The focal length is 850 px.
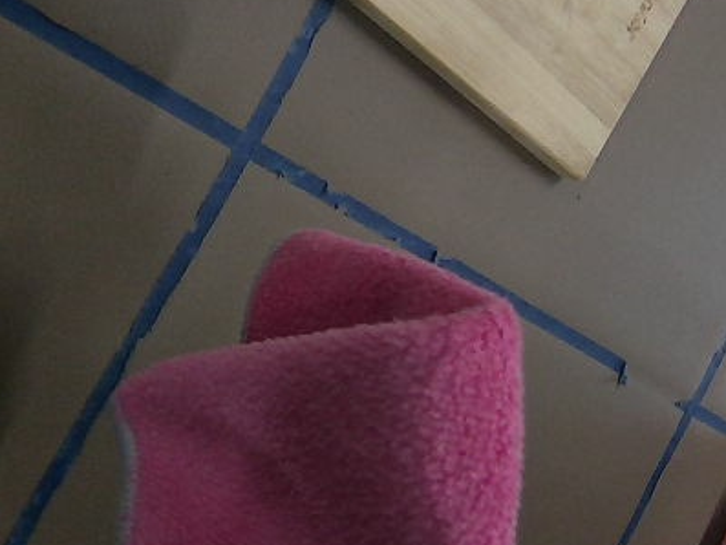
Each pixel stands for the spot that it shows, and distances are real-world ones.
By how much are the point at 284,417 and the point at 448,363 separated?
0.149 feet

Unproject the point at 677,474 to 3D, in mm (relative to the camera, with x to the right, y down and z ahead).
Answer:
(230, 148, 620)

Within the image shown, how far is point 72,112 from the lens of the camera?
358 millimetres

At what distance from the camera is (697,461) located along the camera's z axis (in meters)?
0.628

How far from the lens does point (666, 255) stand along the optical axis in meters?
0.555

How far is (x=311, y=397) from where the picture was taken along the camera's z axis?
0.587 feet

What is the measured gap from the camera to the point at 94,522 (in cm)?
41.2

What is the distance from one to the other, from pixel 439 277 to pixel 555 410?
1.180ft

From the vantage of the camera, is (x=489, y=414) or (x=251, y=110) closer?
(x=489, y=414)

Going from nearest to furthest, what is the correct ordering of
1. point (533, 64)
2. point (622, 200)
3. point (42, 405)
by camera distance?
1. point (42, 405)
2. point (533, 64)
3. point (622, 200)

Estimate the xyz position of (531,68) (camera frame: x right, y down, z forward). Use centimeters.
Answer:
(9.0, -10.9, 44.5)

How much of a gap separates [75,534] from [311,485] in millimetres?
273

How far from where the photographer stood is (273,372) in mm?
188

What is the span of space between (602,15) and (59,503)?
1.217 feet

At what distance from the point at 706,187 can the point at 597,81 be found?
0.464 ft

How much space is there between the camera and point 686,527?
64.1 cm

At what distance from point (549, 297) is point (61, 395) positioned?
0.280m

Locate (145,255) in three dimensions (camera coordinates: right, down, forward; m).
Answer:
(-0.098, -0.008, 0.389)

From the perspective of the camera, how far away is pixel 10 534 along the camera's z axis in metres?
0.394

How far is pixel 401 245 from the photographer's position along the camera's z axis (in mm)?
455

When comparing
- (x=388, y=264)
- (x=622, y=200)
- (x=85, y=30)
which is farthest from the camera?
(x=622, y=200)

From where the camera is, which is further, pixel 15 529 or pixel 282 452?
pixel 15 529

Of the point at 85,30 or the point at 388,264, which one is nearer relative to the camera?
the point at 388,264
